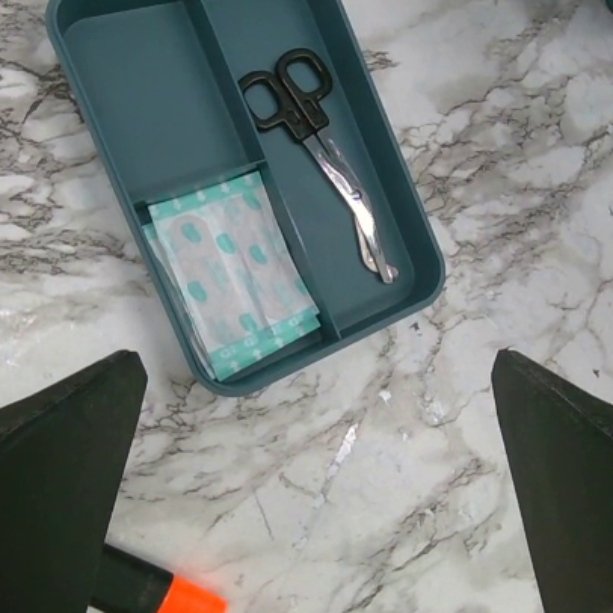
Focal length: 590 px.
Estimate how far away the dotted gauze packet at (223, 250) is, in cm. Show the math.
Actual size ≈ 9.6 cm
Edge pixels: (198, 192), (268, 355)
Apparent size = √((268 − 198)² + (355 − 192)²) = 177 px
Depth = focal length × actual size / apparent size = 590 × 9.6 / 177 = 32.0 cm
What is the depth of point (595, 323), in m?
0.43
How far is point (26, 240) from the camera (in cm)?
28.6
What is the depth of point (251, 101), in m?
0.34
